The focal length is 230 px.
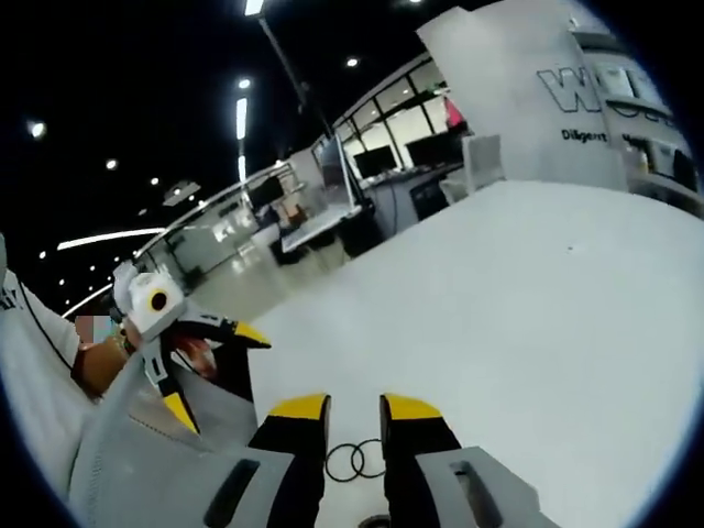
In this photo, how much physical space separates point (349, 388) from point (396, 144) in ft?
13.54

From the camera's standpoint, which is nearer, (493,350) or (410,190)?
(493,350)

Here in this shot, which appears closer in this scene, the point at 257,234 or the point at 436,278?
the point at 436,278

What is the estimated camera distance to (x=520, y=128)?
136.4 cm

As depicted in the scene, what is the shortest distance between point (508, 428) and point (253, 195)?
3.92 meters

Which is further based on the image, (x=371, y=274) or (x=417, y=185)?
(x=417, y=185)

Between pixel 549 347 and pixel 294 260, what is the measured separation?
3960 mm

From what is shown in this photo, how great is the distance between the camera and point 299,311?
1.647 ft

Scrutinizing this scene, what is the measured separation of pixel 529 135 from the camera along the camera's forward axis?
4.401ft

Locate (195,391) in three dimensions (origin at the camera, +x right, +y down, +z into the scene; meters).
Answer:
(-0.211, 0.147, 0.228)

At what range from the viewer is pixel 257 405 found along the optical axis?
0.941ft

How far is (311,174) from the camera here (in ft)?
15.28

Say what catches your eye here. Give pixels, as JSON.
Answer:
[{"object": "wall lettering", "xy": [572, 83]}]

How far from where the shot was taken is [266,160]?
4.48 m

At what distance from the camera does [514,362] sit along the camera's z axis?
0.20 meters

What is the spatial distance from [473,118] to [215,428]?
8.741 feet

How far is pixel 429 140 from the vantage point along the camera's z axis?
9.067 ft

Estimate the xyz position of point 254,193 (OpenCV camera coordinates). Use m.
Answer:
(-1.614, -1.404, 3.308)
